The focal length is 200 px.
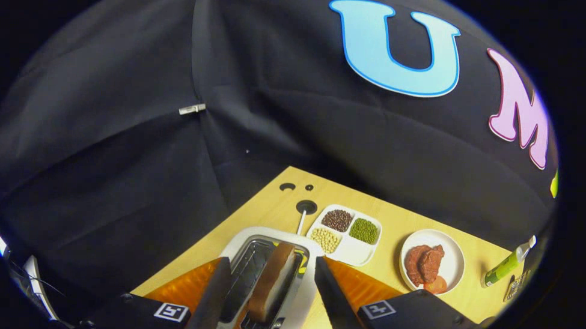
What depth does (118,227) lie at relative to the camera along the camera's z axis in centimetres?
43.7

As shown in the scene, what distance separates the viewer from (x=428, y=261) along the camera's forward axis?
29.5 cm

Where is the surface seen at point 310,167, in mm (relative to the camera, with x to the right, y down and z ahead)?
(59, 12, 661)

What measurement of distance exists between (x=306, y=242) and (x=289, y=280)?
0.06 metres

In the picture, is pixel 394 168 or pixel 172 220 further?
pixel 172 220

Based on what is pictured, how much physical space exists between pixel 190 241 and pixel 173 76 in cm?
76.7

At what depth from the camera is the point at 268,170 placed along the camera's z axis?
76.4cm

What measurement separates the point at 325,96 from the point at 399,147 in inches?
9.57

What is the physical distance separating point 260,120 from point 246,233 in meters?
0.51

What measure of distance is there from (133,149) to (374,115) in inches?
27.57

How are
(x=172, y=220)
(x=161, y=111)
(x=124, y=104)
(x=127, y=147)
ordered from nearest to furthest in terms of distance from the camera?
(x=124, y=104) < (x=127, y=147) < (x=161, y=111) < (x=172, y=220)

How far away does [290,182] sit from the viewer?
0.58 metres

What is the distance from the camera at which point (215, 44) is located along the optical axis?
522mm

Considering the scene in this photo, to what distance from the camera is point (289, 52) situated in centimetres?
46.2

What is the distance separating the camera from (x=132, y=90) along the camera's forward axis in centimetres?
40.3

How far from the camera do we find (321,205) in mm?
491

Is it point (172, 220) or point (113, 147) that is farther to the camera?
point (172, 220)

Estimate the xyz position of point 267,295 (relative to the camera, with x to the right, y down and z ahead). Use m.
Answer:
(-0.017, 0.111, 0.114)

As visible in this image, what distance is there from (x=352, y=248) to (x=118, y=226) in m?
0.72

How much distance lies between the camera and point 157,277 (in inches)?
10.32

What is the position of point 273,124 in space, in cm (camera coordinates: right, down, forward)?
(-6.3, -15.3, 64.1)

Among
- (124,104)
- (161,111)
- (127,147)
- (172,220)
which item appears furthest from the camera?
(172,220)

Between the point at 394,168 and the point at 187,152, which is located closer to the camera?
the point at 394,168
